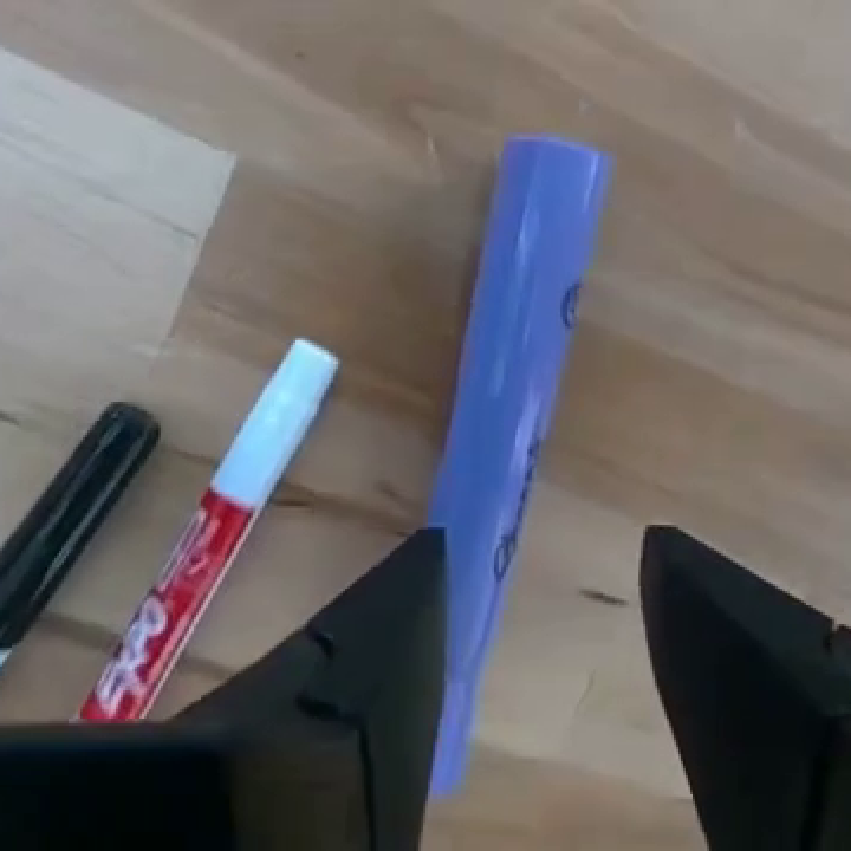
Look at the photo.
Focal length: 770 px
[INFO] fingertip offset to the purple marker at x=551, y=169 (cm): right by 0.1, up by 5.1, forward by 3.2
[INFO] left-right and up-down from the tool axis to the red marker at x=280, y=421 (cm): left by 4.4, up by 1.0
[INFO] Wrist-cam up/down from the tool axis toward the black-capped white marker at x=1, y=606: down
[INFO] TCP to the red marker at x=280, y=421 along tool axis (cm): 2.8
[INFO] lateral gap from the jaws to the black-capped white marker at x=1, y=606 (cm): left by 9.0
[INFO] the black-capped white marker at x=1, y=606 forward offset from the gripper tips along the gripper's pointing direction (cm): 1.3
